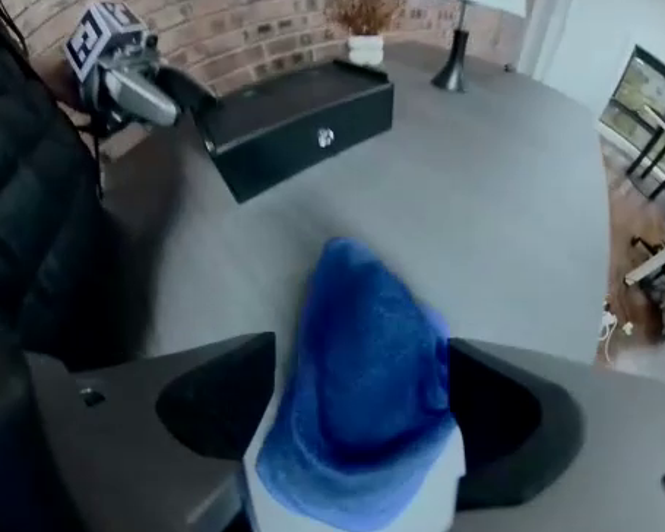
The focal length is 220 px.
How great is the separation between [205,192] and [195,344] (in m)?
0.20

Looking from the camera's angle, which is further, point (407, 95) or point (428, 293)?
point (407, 95)

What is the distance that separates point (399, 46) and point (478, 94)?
20.67 inches

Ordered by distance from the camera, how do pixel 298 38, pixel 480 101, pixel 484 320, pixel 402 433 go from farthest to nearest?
pixel 298 38 → pixel 480 101 → pixel 484 320 → pixel 402 433

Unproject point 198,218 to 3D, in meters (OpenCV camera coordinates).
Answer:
(-0.166, -0.054, 0.248)

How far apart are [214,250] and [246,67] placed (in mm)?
665

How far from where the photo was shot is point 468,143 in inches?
10.13

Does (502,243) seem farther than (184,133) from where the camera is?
No

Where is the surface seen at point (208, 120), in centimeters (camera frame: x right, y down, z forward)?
(-15.6, -16.9, 21.6)

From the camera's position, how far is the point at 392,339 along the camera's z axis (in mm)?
117

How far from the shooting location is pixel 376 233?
20.7 cm

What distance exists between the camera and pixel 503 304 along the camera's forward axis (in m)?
0.16

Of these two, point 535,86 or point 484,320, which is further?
point 535,86

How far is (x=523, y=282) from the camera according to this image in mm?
161

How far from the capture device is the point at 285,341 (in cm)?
17.2

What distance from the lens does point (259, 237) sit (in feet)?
0.73

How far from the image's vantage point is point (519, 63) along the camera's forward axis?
148.3cm

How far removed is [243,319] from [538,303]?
26.0cm

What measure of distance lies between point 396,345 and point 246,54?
0.82 metres

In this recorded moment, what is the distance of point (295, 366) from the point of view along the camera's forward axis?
0.16m

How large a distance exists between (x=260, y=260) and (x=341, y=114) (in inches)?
7.44

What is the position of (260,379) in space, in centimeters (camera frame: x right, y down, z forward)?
(-2.8, 4.4, 8.2)

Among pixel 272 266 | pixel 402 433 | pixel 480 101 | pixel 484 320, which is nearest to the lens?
pixel 402 433
